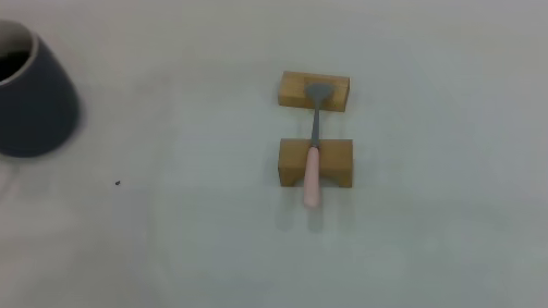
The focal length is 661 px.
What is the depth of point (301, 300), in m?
0.504
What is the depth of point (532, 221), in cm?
52.9
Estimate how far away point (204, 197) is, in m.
0.549
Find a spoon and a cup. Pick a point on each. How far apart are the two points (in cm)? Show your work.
Spoon: at (312, 158), depth ≈ 52.6 cm
Cup: at (22, 88), depth ≈ 50.2 cm
Gap across the image ≈ 22.3 cm
Depth gap = 52.6 - 50.2 = 2.4 cm
Distance = √(gap across the image² + depth gap²) = √(22.3² + 2.4²) = 22.4 cm
